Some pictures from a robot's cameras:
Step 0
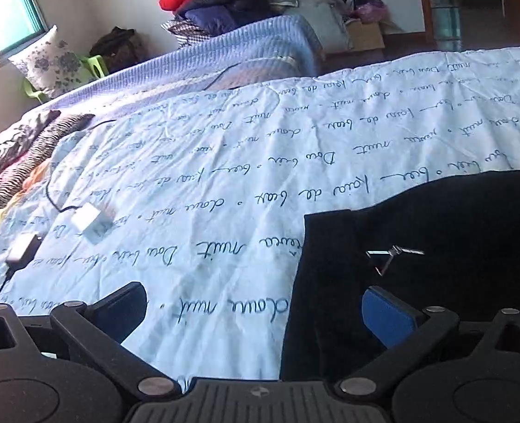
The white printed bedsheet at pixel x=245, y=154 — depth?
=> 43.7 cm.
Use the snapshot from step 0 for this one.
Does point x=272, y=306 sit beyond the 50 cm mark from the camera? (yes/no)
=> no
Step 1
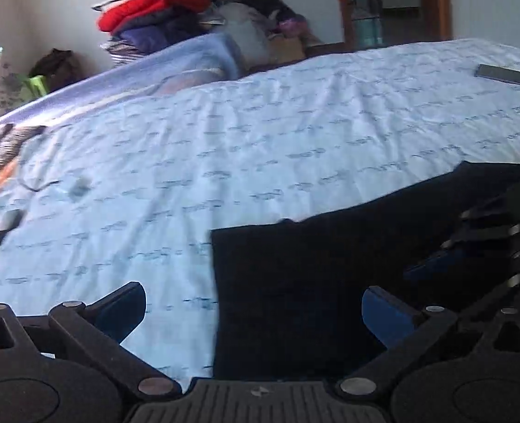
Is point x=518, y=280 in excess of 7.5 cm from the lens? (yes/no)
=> yes
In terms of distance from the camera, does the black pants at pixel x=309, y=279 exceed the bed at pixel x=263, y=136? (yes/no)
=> no
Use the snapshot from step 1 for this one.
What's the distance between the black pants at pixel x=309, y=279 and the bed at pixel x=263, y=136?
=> Straight line: 28.4 cm.
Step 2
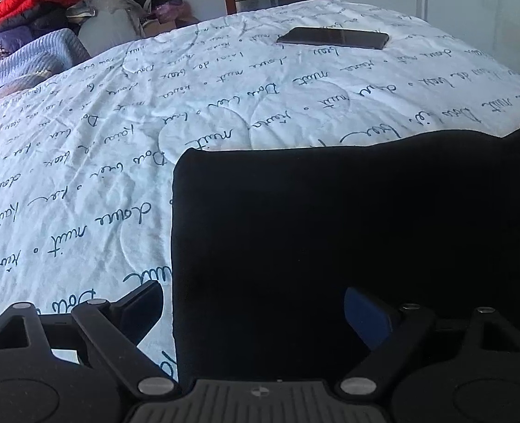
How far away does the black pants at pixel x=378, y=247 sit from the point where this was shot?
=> Estimated at 17.1 cm.
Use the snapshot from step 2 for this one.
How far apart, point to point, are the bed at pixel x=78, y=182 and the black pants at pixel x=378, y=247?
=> About 25.7 cm.
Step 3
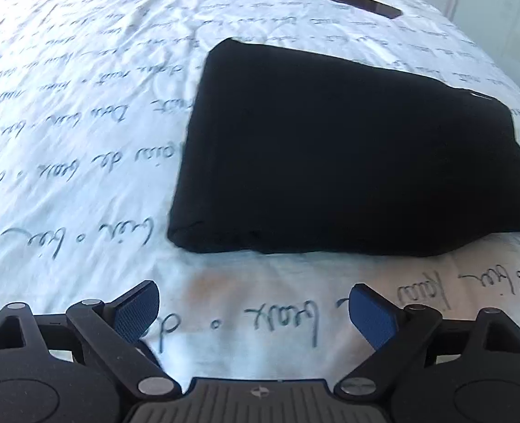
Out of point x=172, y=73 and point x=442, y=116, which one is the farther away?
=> The more distant is point x=172, y=73.
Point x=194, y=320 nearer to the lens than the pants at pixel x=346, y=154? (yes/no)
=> yes
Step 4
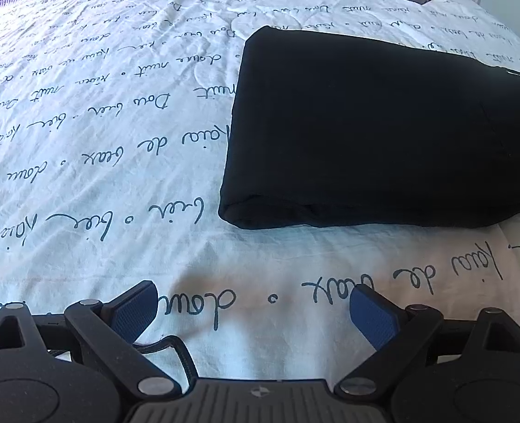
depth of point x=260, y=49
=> Close to 29.2 cm.
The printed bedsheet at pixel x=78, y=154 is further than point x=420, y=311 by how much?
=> That's about 14.5 cm.
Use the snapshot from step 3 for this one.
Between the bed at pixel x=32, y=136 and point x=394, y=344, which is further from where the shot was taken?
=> The more distant is the bed at pixel x=32, y=136.
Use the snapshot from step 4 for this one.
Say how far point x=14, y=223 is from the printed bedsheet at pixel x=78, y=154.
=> It comes to 7.5 cm.
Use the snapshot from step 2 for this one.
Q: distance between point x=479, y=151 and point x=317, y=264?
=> My estimate is 13.9 cm.
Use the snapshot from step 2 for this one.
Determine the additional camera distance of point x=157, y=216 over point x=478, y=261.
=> Roughly 8.8 cm.
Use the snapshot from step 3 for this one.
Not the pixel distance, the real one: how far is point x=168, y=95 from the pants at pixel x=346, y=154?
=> It comes to 17.0 cm.
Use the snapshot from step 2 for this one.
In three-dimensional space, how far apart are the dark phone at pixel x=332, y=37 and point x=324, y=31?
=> That's roughly 3.6 cm.
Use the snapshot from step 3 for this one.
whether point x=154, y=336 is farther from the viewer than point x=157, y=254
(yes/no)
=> no
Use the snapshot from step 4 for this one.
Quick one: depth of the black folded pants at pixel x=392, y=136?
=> I'd say 20.5 cm.
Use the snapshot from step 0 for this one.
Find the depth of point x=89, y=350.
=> I'd estimate 6.9 cm.
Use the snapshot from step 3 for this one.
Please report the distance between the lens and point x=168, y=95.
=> Roughly 29.0 cm.
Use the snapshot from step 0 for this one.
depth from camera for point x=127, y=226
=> About 38.3 cm from the camera.
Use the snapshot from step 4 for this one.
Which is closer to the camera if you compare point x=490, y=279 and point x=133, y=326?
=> Point x=133, y=326 sits closer.
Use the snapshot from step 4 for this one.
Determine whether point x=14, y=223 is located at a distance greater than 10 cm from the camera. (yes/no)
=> yes
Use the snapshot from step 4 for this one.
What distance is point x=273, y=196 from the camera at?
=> I'd say 18.0 cm.
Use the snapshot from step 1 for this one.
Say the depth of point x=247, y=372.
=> The camera is 22.8 cm from point x=247, y=372.
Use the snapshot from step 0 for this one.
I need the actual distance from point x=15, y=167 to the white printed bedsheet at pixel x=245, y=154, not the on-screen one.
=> Approximately 80.8 cm.
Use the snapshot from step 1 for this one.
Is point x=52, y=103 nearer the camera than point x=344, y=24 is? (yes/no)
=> yes
